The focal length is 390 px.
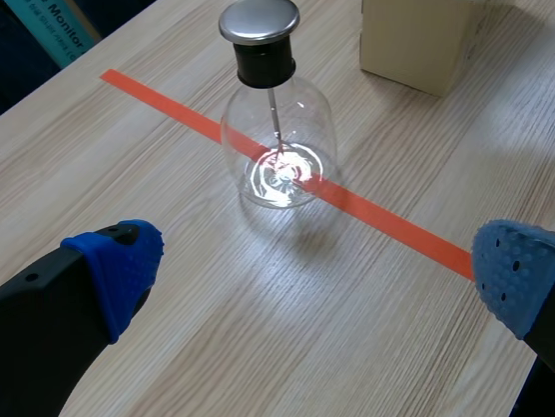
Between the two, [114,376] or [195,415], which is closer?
[195,415]

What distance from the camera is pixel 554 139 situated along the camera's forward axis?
0.341 meters

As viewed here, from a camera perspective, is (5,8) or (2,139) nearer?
(2,139)

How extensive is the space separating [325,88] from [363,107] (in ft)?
0.163

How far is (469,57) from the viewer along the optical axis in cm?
38.7

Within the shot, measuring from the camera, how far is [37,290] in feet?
0.233

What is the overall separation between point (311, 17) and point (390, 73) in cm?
15.3

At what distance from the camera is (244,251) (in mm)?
329

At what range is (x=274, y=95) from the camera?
0.271 metres

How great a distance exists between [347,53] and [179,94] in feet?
0.646

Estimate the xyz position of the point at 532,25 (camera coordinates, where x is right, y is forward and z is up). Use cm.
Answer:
(27.9, 42.5, 20.0)

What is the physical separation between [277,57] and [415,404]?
23.9 centimetres

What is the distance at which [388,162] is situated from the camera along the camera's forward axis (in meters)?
0.355

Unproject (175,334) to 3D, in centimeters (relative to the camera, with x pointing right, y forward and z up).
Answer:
(-7.8, 30.0, -9.7)

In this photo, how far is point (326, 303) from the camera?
0.294 m

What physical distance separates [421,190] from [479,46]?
7.48 inches

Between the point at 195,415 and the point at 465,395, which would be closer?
the point at 465,395

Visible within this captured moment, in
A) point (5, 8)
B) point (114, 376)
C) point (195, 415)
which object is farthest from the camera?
point (5, 8)

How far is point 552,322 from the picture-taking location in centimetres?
8.1

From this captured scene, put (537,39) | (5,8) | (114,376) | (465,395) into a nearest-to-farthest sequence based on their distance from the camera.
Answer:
(465,395), (114,376), (537,39), (5,8)

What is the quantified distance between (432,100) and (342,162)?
11.6 centimetres

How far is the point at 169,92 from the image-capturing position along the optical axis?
0.460 meters

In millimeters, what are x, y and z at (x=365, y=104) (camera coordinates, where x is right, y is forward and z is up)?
(90, 399, 105)
